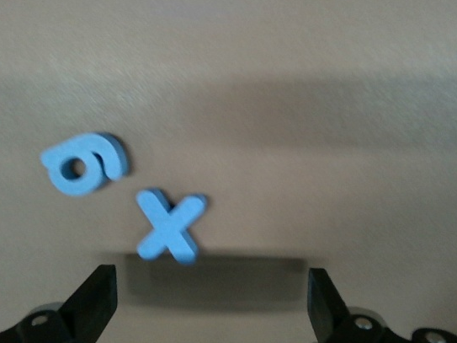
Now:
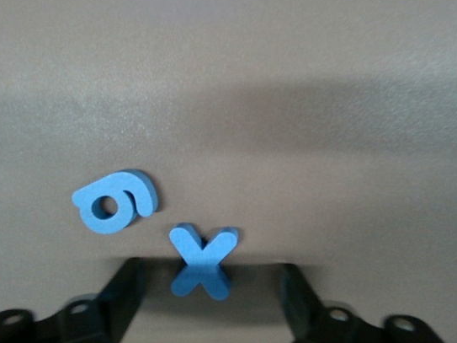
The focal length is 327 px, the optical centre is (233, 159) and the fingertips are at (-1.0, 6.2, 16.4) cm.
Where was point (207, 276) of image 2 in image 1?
[173, 239]
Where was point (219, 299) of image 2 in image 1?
[185, 264]
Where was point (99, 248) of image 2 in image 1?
[69, 210]
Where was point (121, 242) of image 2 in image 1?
[90, 205]
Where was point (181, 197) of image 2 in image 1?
[152, 164]
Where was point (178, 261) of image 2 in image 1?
[146, 226]
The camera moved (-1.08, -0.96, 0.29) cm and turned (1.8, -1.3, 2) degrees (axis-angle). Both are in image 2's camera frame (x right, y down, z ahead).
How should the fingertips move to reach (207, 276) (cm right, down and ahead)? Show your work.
Match in image 1: (173, 239)
Lens distortion: small
Corrected for the turn = (173, 239) rotated by (-1.8, 1.3, -2) degrees = (183, 252)
Shift in x = 183 − 207 = -24 px
Pixels from centre = 183 − 233 = -50 px
Depth = (focal length × move right − pixels from centre × move ahead) ÷ shift = (327 × (-1.08) − (-50) × 0.29) ÷ (-24) = (-353.16 − (-14.5)) ÷ (-24) = -338.66 ÷ (-24) = 14.1 cm
Right of the camera = (x − centre x) × depth ÷ focal length = (207 − 233) × 14.1 ÷ 327 = -1.1 cm
Down from the camera = (y − centre y) × depth ÷ focal length = (276 − 159) × 14.1 ÷ 327 = 5.0 cm
From the fingertips = (right, down, depth) − fingertips = (-1.1, 5.0, 14.1) − (-1.0, 6.2, 16.4) = (-0.1, -1.2, -2.3) cm
Between the fingers? maybe
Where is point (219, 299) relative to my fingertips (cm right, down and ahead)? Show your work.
Match in image 1: (185, 264)
Lens distortion: small
Corrected for the turn = (185, 264) rotated by (-1.8, 1.3, -2) degrees = (196, 277)
Shift in x = 196 − 219 = -23 px
Pixels from centre = 196 − 233 = -37 px
Depth = (focal length × move right − pixels from centre × move ahead) ÷ shift = (327 × (-1.08) − (-37) × 0.29) ÷ (-23) = (-353.16 − (-10.73)) ÷ (-23) = -342.43 ÷ (-23) = 14.9 cm
Right of the camera = (x − centre x) × depth ÷ focal length = (219 − 233) × 14.9 ÷ 327 = -0.6 cm
Down from the camera = (y − centre y) × depth ÷ focal length = (299 − 159) × 14.9 ÷ 327 = 6.4 cm
From the fingertips = (right, down, depth) − fingertips = (-0.6, 6.4, 14.9) − (-1.0, 6.2, 16.4) = (0.4, 0.2, -1.5) cm
Between the fingers? yes
